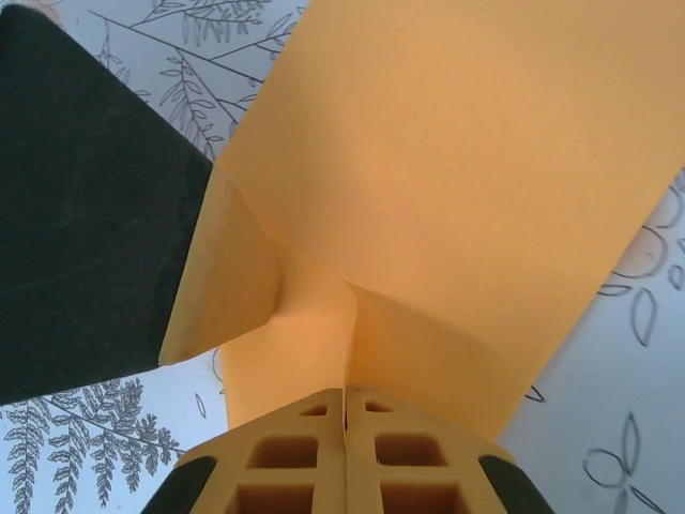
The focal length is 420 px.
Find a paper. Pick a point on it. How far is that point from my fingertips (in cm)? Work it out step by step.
Where the fingertips would meet: pixel (346, 410), depth ~ 9.4 cm
Paper: pixel (443, 170), depth ~ 9.6 cm
Ahead = object depth - fingertip depth = 9.6 - 9.4 = 0.2 cm
Right of the fingertips ~ 2.2 cm
Down from the fingertips ~ -5.4 cm
Total distance = sqrt(ahead**2 + right**2 + down**2) = sqrt(0.2**2 + 2.2**2 + (-5.4)**2) = 5.8 cm
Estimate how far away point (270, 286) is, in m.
0.101
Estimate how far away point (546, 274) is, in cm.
8.5
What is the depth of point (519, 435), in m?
0.084
